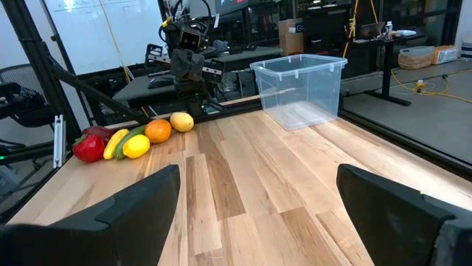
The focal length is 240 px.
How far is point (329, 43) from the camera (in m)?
2.452
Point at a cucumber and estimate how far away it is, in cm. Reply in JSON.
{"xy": [138, 131], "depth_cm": 63.8}
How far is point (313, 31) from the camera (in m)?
2.373
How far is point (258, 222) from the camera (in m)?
0.333
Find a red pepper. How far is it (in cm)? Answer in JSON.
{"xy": [89, 146], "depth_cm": 58.0}
